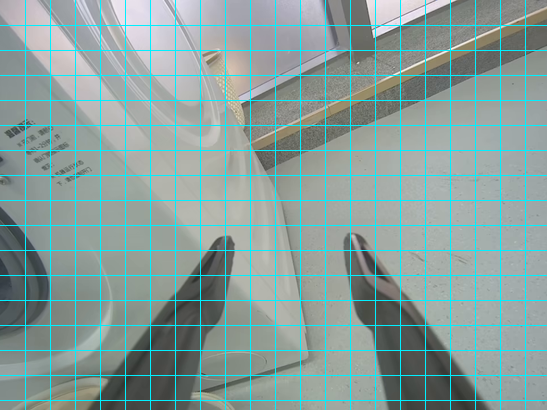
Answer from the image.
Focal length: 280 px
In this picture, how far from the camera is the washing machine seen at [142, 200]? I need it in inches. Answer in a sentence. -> The distance from the camera to the washing machine seen at [142, 200] comes out to 8.8 inches.
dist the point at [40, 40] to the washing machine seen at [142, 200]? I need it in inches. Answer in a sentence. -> As the crow flies, the point at [40, 40] to the washing machine seen at [142, 200] is 4.6 inches.
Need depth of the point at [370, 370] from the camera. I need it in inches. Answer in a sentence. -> Looking through the camera, the point at [370, 370] is about 16.8 inches away.
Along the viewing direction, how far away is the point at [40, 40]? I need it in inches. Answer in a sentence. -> As far as I can tell, the point at [40, 40] is 6.5 inches from the camera.
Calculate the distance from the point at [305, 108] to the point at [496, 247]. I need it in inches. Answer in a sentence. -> A string stretched from the point at [305, 108] to the point at [496, 247] would measure 25.2 inches.
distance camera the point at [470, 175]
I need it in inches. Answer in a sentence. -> The range from the camera to the point at [470, 175] is 23.8 inches.
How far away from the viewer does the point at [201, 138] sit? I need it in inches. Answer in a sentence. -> The point at [201, 138] lies at roughly 14.5 inches from the camera.
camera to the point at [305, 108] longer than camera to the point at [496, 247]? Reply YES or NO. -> YES
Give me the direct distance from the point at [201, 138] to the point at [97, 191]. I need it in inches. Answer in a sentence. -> The Euclidean distance from the point at [201, 138] to the point at [97, 191] measures 7.0 inches.
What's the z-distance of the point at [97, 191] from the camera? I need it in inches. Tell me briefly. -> The point at [97, 191] is at a depth of 8.4 inches.
